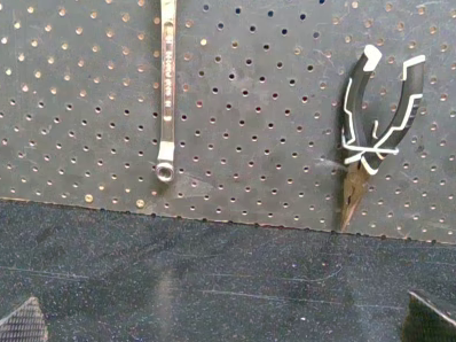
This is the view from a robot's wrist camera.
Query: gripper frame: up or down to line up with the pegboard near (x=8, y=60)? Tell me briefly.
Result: Move the gripper up.
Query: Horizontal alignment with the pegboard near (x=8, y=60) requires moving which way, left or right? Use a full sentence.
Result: Relative to the gripper, the pegboard near (x=8, y=60) is on the left.
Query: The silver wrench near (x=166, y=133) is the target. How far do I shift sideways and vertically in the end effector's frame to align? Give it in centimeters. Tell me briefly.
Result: Go 5.9 centimeters left and 3.9 centimeters down.
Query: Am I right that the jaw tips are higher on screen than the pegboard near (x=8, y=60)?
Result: No.
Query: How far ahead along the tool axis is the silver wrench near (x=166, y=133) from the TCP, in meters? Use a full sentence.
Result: Projected onto the approach axis, the distance from the fingertips to the silver wrench near (x=166, y=133) comes to 0.248 meters.
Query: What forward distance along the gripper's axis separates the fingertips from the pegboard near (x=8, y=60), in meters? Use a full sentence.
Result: Projected onto the approach axis, the distance from the fingertips to the pegboard near (x=8, y=60) comes to 0.253 meters.
